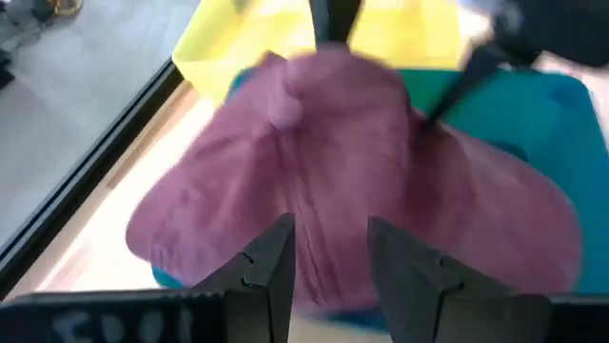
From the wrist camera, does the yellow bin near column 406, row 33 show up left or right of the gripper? Right
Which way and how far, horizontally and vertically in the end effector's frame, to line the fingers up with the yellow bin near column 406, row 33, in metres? Right by 0.099 m; up by 0.086 m
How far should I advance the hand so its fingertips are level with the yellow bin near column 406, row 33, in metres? 0.277 m
